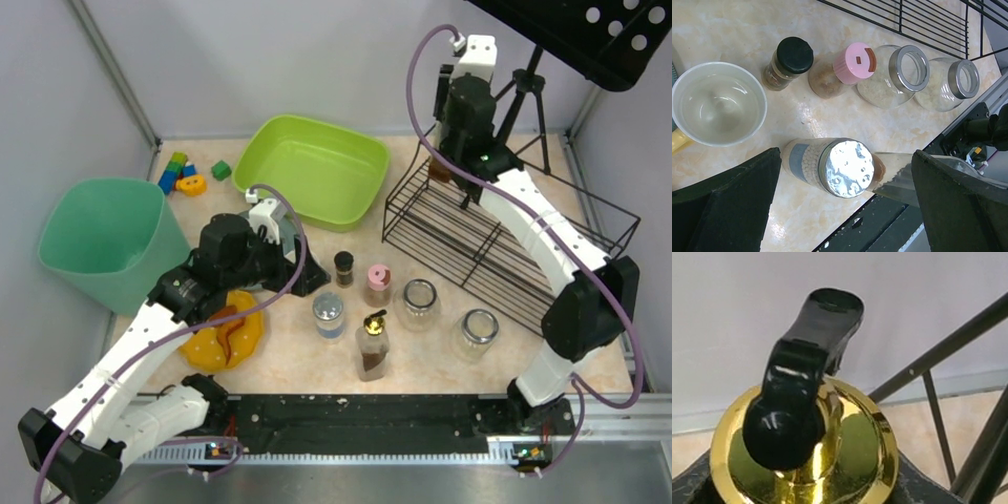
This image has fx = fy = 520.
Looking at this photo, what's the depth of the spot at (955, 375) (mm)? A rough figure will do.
About 631 mm from the camera.
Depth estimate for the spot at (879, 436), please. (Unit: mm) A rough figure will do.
About 112 mm.
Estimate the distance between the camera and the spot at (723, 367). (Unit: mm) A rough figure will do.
Around 534 mm.
